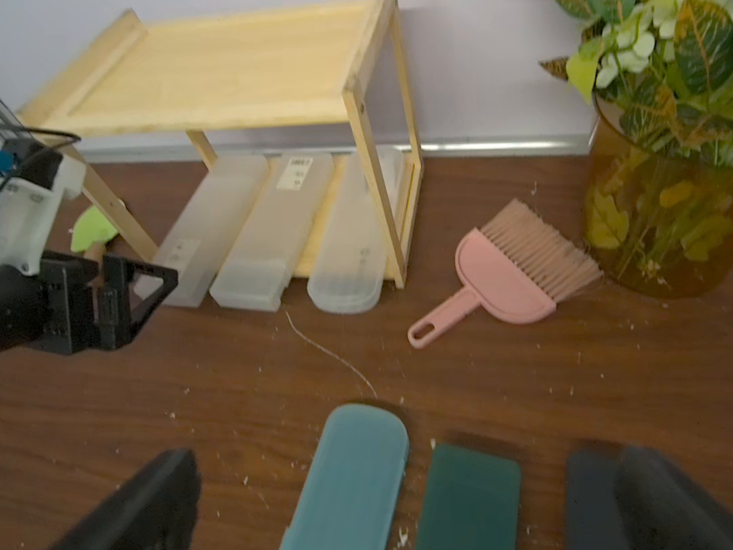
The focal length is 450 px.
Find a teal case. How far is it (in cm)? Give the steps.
Position in the image: (335, 538)
Opposite edges: (296, 508), (389, 534)
Size in pixels = sqrt((389 - 296)^2 + (534 - 508)^2) = 97 px
Physical size: about 7.7 cm
Distance = focal length * physical size / size in pixels = 450 * 7.7 / 97 = 35.7 cm
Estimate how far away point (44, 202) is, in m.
0.347
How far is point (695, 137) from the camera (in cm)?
30.0
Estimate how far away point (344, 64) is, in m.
0.390
